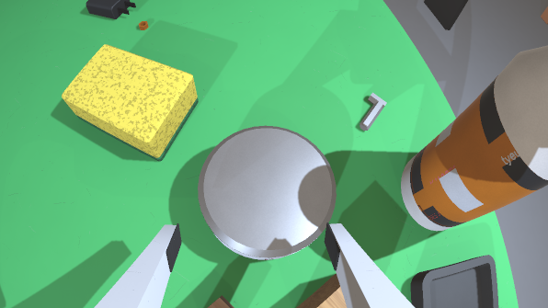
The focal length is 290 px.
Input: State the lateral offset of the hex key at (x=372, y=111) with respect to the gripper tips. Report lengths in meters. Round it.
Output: right: 0.10 m
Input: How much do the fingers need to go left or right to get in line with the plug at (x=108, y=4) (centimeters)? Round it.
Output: left: 16 cm
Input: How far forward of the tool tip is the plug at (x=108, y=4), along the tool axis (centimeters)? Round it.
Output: 19 cm
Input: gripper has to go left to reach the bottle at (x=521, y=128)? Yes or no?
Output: no
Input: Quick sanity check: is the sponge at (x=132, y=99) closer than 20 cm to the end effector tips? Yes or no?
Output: yes
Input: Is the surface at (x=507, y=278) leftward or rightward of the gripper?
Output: right
